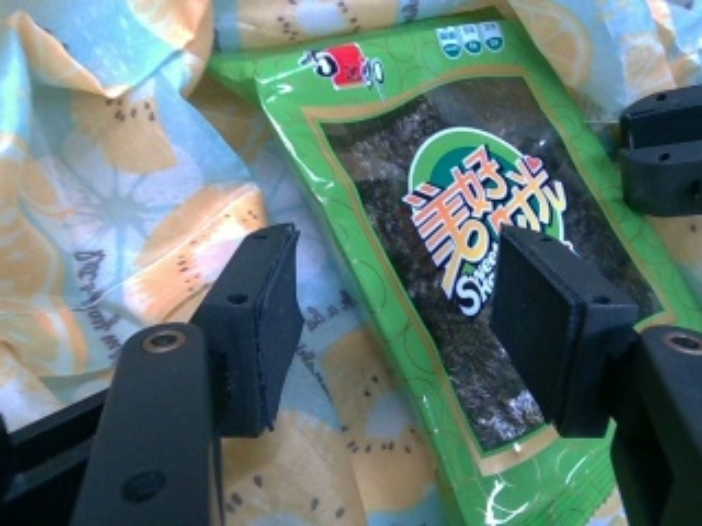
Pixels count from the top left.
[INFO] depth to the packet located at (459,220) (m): 0.126
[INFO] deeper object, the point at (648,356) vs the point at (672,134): point at (672,134)
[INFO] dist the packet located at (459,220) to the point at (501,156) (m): 0.026
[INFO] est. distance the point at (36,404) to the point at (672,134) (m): 0.163
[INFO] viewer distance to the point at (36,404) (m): 0.077
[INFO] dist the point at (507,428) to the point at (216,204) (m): 0.086
